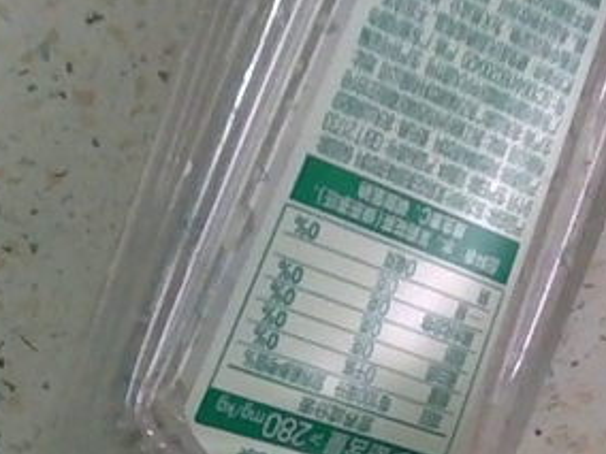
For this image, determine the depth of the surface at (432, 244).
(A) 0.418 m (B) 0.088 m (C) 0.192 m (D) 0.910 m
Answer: B
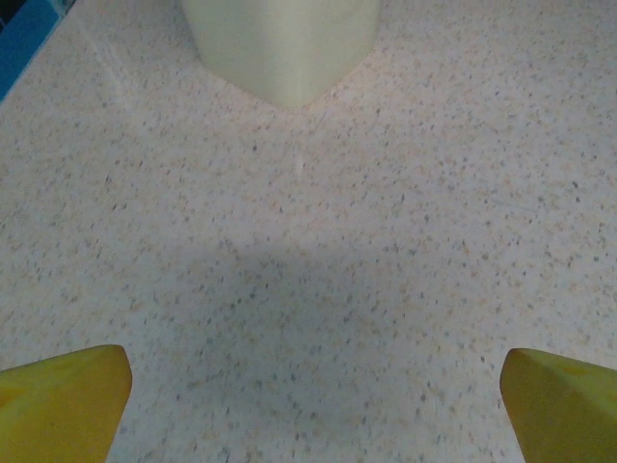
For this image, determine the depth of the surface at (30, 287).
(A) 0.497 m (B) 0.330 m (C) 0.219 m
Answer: C
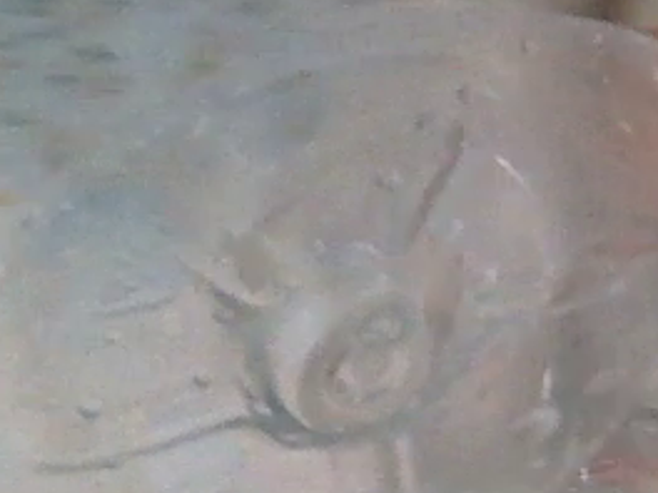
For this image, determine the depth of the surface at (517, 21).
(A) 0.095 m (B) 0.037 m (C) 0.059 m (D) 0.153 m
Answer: D
